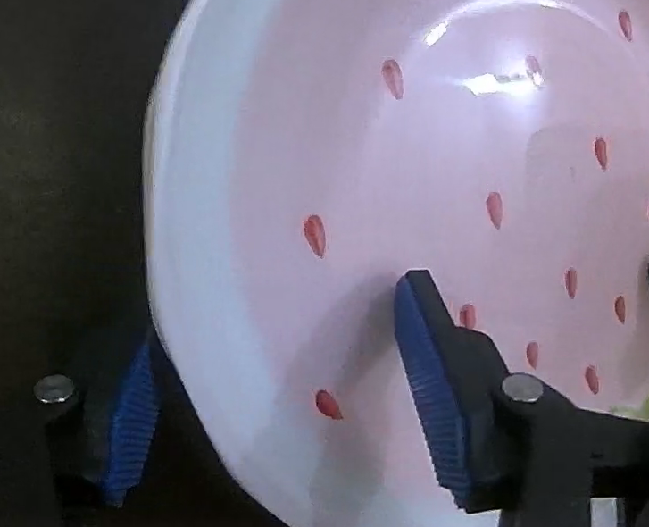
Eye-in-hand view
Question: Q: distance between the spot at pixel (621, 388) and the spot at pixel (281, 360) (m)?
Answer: 0.110 meters

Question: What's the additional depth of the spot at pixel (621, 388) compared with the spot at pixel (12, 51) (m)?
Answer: 0.038 meters

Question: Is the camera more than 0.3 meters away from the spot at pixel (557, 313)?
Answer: no

